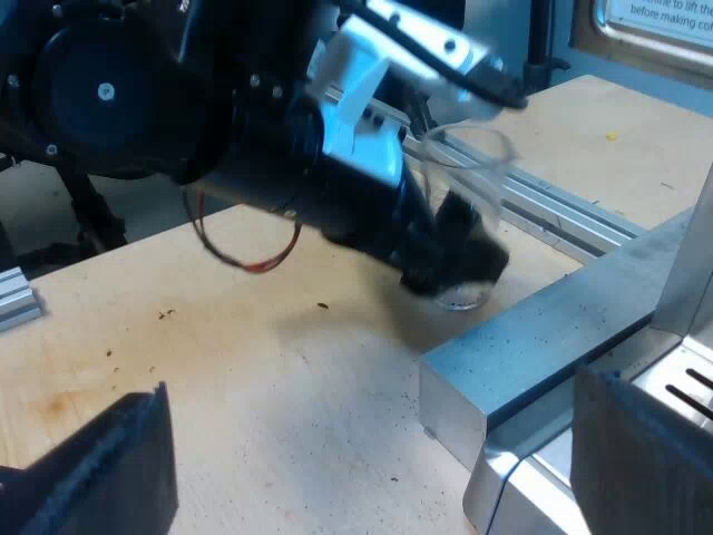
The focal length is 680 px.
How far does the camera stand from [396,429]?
1.232 ft

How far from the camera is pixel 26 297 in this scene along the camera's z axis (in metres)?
0.464

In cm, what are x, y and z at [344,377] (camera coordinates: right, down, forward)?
(-1.3, 5.9, 41.0)

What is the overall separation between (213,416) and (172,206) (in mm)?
1709

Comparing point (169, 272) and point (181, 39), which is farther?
point (169, 272)

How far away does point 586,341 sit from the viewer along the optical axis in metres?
0.350

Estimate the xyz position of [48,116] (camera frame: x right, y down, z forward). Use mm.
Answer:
(-96, -49, 208)

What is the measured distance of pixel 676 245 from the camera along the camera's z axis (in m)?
0.409

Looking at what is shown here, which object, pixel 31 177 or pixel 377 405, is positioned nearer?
pixel 377 405

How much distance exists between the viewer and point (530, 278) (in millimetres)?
475

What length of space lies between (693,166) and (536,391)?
0.353m

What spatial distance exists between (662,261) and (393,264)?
169 millimetres

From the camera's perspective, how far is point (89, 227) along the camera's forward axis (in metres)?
1.143

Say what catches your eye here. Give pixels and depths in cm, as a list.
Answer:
- slotted metal grille (691,385): 31.5 cm
- wooden table (279,368): 41.9 cm
- rail (557,206): 49.5 cm

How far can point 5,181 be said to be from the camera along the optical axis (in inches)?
86.64

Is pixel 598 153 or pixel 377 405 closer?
pixel 377 405

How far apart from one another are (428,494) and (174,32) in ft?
0.789

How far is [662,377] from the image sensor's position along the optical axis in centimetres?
32.0
